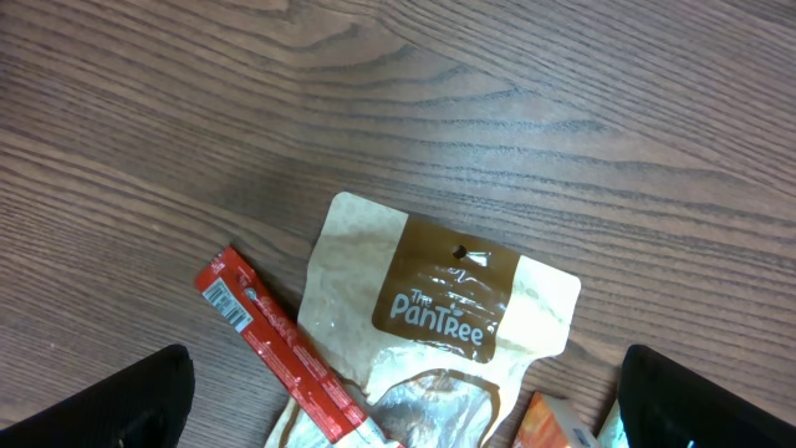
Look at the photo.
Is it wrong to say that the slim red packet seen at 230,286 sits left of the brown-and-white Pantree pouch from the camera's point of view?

no

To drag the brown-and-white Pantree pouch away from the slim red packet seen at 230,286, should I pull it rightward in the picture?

yes

